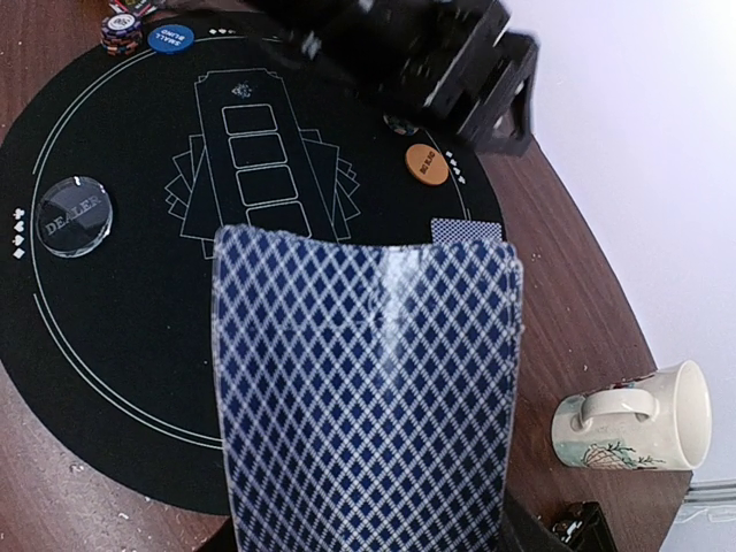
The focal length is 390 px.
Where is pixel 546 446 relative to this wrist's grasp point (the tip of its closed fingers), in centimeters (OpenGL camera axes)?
(16.5, -11.2, -23.3)

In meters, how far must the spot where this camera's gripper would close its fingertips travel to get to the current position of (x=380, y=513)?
0.03

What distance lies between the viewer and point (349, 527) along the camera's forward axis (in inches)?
2.44

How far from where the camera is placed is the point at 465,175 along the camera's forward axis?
40.0 centimetres

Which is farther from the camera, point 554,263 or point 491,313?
point 554,263

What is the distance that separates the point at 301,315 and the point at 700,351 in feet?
1.91

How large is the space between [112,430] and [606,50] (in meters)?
0.62

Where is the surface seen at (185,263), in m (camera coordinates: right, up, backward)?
(-0.130, 0.006, -0.251)

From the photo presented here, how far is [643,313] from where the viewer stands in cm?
45.9

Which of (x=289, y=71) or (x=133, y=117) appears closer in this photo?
(x=133, y=117)

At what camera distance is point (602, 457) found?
27.6 centimetres

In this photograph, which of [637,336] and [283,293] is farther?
[637,336]

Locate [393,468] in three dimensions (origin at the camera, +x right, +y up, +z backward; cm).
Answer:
(0.4, -3.5, -6.4)

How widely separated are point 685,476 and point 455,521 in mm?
649

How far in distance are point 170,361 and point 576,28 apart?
57.0 cm

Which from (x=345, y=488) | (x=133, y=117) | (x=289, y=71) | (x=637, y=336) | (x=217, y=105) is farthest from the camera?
(x=637, y=336)

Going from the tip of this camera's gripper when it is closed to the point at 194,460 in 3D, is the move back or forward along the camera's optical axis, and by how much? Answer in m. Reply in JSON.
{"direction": "forward", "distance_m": 0.117}

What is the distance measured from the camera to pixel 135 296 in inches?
8.99

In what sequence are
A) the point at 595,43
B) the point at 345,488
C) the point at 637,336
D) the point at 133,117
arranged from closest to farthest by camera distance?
1. the point at 345,488
2. the point at 133,117
3. the point at 595,43
4. the point at 637,336

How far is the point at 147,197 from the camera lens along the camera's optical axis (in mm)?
254

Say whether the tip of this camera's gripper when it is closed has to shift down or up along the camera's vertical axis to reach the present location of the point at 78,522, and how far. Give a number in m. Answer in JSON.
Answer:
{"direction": "down", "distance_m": 0.102}

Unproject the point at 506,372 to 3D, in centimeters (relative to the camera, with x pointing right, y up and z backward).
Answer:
(2.5, -1.8, -6.8)

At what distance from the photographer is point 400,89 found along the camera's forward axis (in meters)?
0.16

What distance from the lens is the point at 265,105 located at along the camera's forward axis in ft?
1.07

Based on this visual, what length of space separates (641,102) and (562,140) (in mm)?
128

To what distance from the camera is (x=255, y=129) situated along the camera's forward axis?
0.31 m
